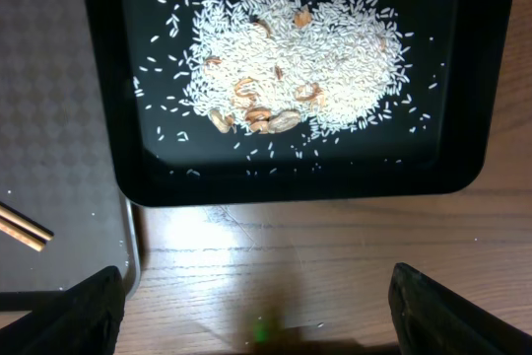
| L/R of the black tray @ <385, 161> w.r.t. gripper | right |
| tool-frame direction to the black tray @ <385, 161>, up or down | down |
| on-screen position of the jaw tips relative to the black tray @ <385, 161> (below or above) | below |
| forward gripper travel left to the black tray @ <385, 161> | 182 mm |
